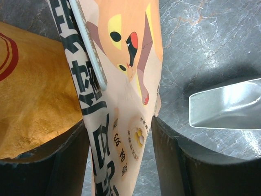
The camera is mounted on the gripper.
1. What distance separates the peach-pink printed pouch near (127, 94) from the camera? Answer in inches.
It's roughly 5.5 in from the lens.
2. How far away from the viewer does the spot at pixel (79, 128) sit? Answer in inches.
Close to 4.5 in.
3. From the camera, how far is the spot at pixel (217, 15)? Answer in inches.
Estimated at 9.1 in.
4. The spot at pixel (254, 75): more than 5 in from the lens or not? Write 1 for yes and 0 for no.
1
